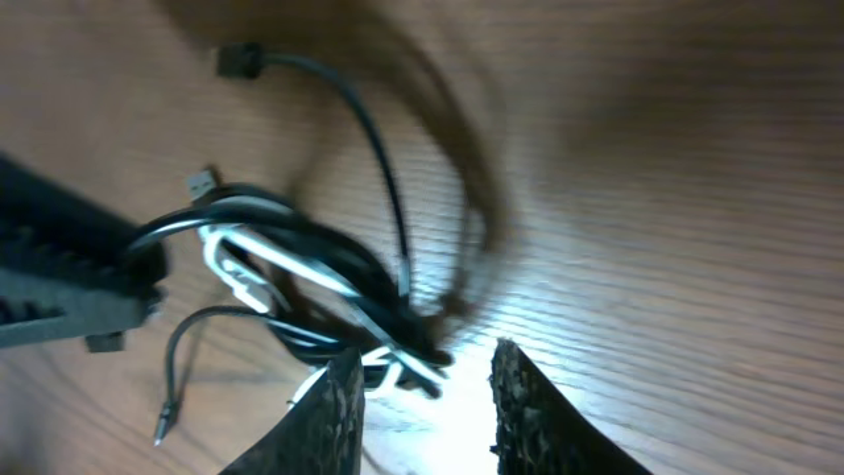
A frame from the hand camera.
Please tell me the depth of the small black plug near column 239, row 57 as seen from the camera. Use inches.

7.7 inches

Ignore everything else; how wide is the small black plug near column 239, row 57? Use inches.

0.6 inches

